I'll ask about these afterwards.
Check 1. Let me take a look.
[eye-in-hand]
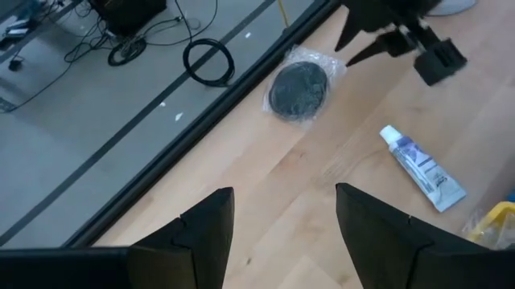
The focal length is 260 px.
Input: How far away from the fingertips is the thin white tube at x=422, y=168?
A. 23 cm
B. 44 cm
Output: A
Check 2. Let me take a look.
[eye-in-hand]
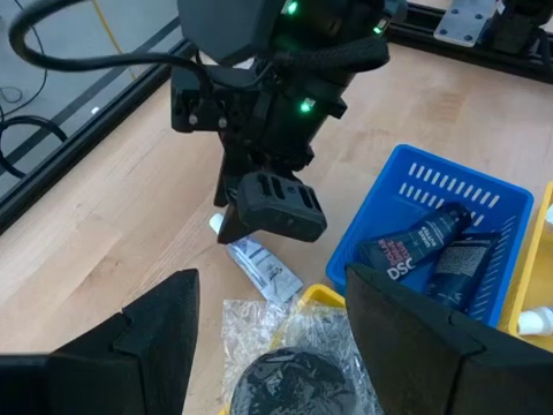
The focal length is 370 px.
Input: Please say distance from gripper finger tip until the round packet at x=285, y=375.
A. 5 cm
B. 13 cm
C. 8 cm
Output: B
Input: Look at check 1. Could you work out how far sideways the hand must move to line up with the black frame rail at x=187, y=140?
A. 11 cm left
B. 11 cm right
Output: A
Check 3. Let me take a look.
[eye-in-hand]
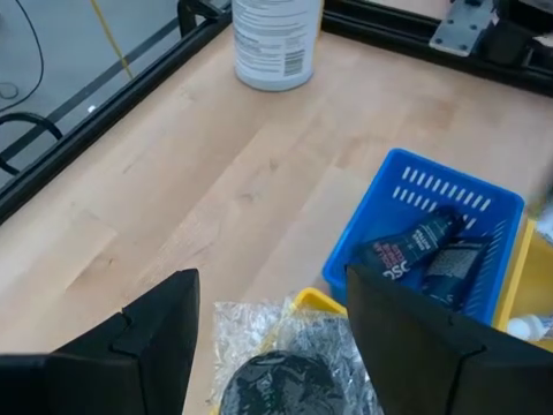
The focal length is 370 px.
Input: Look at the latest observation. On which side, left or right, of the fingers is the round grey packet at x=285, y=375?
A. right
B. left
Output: A
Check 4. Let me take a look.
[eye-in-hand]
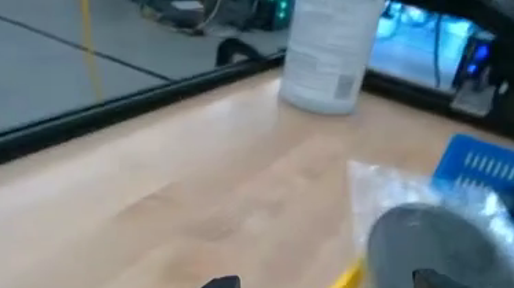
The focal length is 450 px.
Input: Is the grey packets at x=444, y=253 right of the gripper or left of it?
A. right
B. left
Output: A
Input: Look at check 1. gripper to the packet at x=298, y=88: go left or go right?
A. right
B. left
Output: A
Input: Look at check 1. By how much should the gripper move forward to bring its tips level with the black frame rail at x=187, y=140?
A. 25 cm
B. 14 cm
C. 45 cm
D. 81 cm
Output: A
